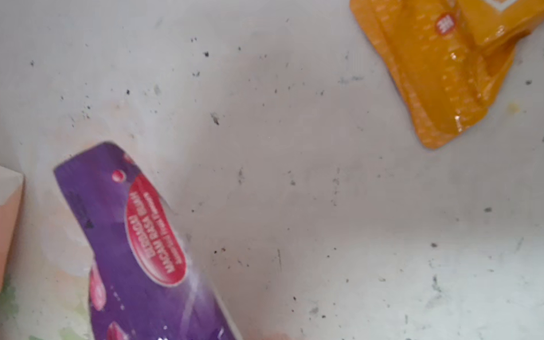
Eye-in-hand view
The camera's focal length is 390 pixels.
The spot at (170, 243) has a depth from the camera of 3.9 inches.
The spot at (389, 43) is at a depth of 6.9 inches.
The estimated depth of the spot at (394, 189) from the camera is 6.7 inches.
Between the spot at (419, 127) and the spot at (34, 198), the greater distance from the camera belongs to the spot at (34, 198).
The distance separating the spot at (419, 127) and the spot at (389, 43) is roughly 1.4 inches.
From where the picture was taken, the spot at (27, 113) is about 9.8 inches away.
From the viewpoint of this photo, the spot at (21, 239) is 9.7 inches away.
